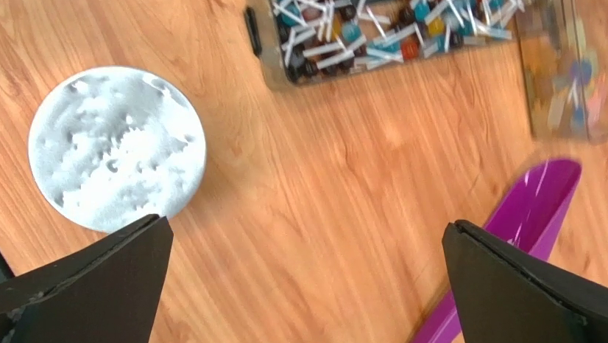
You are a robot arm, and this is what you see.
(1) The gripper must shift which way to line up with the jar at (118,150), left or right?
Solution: left
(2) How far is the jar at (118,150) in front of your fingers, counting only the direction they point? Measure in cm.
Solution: 7.4 cm
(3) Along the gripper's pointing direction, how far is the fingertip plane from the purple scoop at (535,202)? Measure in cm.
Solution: 16.6 cm
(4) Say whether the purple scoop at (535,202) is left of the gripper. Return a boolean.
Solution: false
